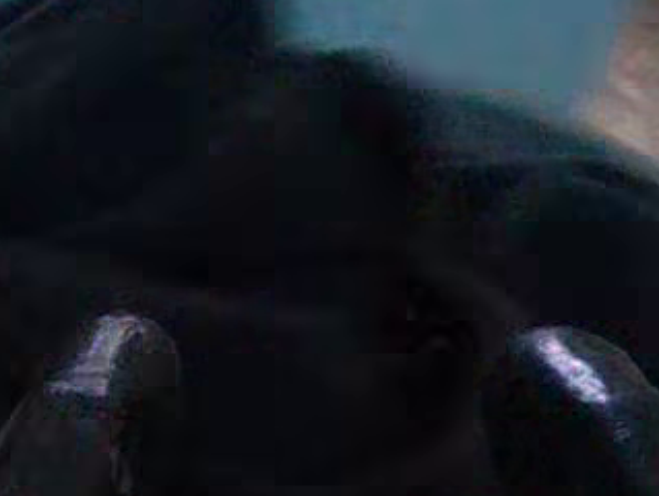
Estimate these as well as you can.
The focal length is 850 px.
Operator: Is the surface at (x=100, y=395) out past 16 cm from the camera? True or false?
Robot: False
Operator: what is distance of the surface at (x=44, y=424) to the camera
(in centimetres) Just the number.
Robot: 7
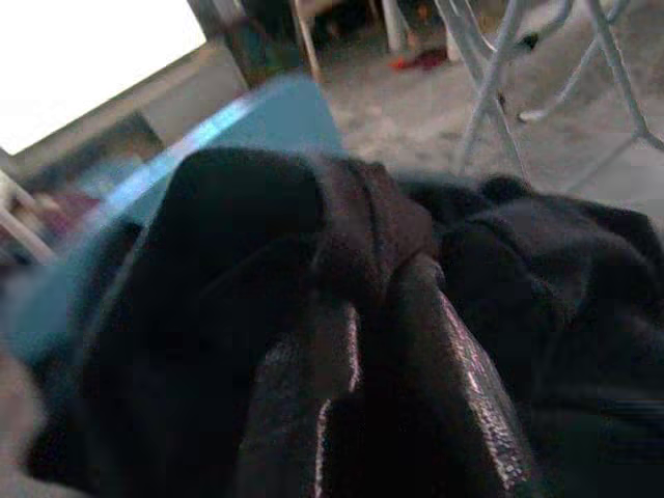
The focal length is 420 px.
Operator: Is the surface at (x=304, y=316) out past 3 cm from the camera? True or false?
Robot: True
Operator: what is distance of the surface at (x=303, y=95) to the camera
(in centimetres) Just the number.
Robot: 44
